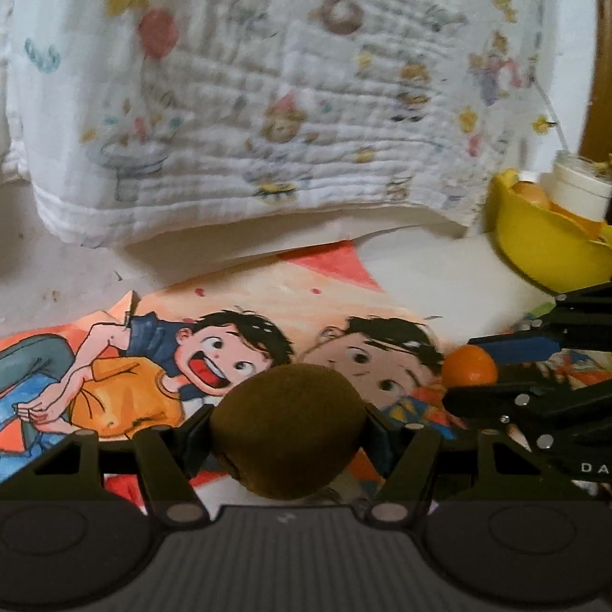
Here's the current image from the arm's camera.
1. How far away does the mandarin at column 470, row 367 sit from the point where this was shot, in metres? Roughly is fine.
approx. 0.17 metres
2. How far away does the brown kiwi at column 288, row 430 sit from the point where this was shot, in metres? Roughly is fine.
approx. 0.12 metres
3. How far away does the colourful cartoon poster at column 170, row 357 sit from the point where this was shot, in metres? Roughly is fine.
approx. 0.22 metres
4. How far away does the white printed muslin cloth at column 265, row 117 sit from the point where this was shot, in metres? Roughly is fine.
approx. 0.18 metres
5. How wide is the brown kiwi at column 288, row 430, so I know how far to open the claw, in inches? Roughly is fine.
approx. 2 inches
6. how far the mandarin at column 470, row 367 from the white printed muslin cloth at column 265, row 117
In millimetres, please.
approx. 183 millimetres
